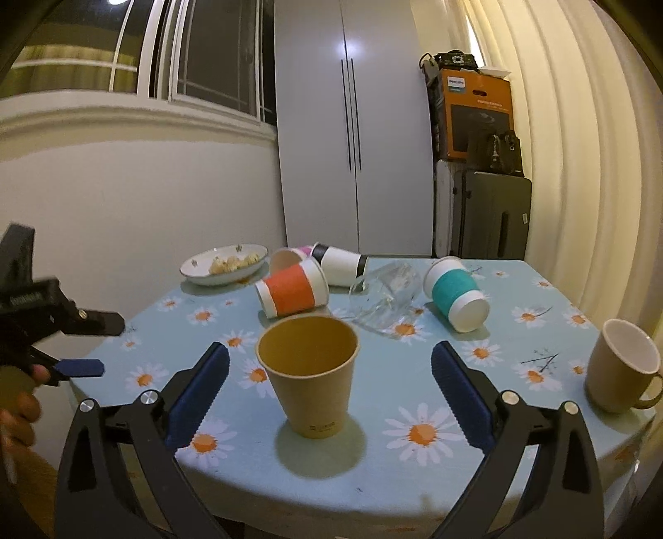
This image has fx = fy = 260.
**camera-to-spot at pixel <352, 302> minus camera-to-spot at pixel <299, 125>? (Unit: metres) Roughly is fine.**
-1.1 meters

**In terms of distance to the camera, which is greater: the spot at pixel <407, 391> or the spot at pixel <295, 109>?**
the spot at pixel <295, 109>

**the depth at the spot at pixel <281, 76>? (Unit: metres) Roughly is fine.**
1.3 meters

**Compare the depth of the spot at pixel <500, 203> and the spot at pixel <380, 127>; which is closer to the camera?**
the spot at pixel <500, 203>

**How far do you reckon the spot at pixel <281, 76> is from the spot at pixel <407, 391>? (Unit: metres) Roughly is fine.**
1.9 meters

